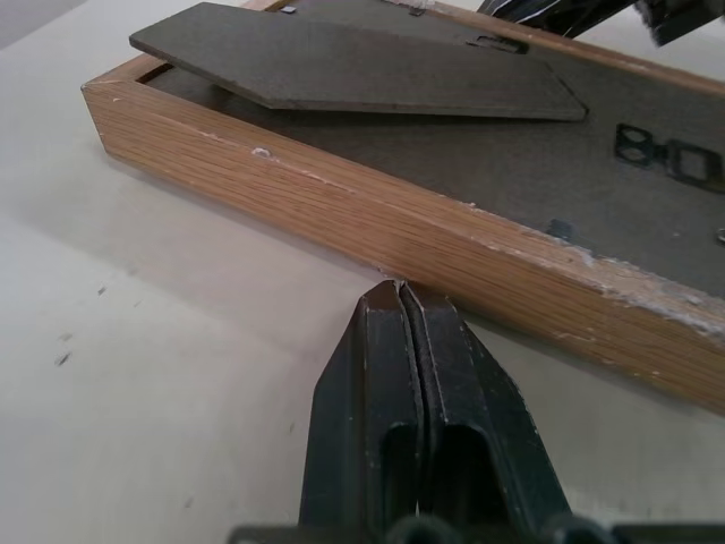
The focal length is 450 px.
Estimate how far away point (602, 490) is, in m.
0.082
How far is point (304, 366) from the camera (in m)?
0.092
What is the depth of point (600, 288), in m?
0.078
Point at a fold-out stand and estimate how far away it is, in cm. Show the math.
Pixel: (352, 68)
Opposite edges: (131, 35), (585, 115)
Size in pixels = √((585 - 131)² + (115 - 35)²) = 461 px
True size ≈ 11.7 cm
Depth = focal length · true size / size in pixels = 450 · 11.7 / 461 = 11.4 cm
